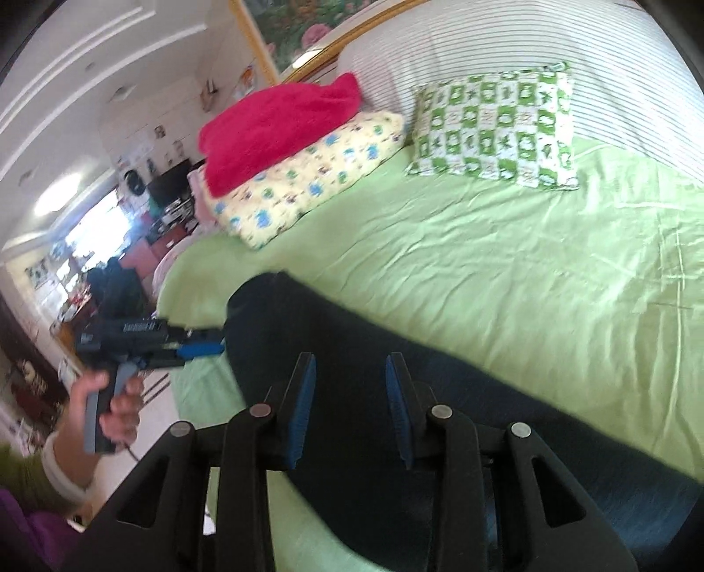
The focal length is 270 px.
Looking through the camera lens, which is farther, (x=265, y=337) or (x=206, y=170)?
(x=206, y=170)

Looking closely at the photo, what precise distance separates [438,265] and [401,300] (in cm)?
6.7

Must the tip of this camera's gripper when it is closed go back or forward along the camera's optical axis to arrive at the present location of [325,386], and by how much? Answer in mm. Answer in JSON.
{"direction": "forward", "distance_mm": 77}

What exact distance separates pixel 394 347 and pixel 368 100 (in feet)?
2.236

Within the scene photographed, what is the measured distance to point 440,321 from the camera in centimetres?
25.0

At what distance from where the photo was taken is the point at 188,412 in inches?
10.73

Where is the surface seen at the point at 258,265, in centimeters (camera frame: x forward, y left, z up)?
(49.1, 17.2, 4.6)

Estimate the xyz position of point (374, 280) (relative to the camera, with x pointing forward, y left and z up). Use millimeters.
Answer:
(332, -31, 11)

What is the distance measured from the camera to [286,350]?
0.246 m

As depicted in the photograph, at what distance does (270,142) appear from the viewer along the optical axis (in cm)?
50.6

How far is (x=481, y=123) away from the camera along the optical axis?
361 mm

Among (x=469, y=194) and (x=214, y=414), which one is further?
(x=469, y=194)

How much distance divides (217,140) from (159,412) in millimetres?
1811

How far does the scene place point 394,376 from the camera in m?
0.098

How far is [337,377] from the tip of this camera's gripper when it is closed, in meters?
0.087

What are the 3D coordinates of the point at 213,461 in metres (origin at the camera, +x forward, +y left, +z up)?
(0.061, 0.040, -0.051)

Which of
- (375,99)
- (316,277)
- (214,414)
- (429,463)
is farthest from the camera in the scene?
(375,99)

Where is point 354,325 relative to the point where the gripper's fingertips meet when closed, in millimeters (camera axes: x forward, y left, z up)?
(117, -4, 4)

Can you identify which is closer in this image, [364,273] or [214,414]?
[214,414]

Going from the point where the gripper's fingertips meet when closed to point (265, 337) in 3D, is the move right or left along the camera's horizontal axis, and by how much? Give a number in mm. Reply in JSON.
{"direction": "left", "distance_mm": 86}

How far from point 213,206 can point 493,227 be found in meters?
0.539

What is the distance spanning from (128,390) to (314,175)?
0.533 meters

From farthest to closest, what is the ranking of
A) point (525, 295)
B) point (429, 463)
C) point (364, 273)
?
1. point (364, 273)
2. point (525, 295)
3. point (429, 463)

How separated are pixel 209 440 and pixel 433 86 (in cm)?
63.0

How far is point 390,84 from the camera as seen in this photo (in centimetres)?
51.4

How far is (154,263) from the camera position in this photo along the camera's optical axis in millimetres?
2049

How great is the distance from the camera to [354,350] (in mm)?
223
